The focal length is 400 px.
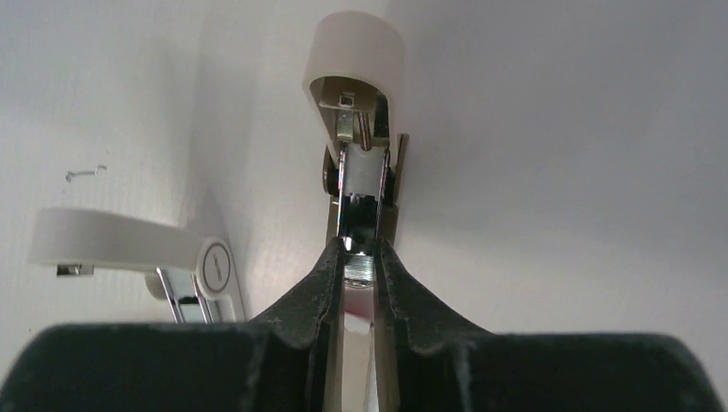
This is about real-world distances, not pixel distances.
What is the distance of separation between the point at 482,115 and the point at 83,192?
0.180 metres

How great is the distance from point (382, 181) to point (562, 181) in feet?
0.229

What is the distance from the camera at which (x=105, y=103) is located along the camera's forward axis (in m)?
0.172

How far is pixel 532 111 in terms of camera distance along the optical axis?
0.146m

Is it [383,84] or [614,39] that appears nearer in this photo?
[383,84]

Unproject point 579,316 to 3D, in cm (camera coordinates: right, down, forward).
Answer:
(8.8, 4.5, 16.5)

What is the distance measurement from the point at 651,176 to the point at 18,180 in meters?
0.274

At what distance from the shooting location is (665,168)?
0.144 m

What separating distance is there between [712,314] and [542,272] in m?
0.066

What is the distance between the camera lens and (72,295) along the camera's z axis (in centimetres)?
20.4

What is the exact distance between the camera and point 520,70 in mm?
143

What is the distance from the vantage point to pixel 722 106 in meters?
0.136

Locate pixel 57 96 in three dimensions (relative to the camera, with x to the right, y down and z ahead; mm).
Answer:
(-134, -48, 175)

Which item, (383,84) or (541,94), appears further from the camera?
(541,94)

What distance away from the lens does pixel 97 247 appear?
0.386ft

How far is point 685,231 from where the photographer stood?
149 millimetres

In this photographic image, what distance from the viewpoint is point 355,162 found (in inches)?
5.29

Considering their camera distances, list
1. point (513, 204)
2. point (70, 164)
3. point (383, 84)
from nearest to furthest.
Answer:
point (383, 84) → point (513, 204) → point (70, 164)

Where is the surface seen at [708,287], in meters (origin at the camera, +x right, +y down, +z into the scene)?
(0.132, 0.031, 0.153)

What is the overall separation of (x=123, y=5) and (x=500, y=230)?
0.176m

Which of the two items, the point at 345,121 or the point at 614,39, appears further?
the point at 614,39

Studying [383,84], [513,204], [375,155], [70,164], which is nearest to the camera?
[383,84]

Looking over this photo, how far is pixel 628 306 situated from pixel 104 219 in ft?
0.629
